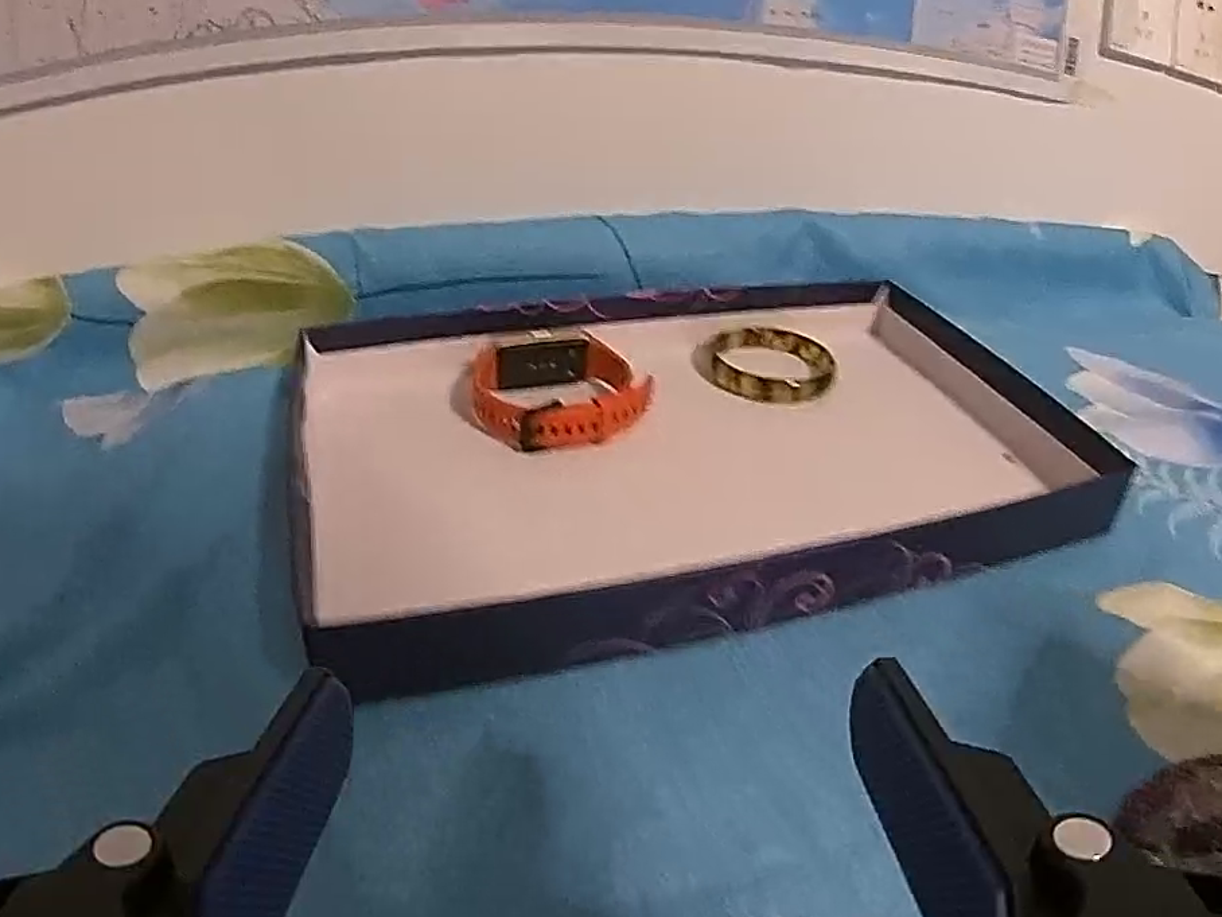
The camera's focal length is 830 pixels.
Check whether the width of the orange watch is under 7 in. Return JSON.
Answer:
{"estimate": true}
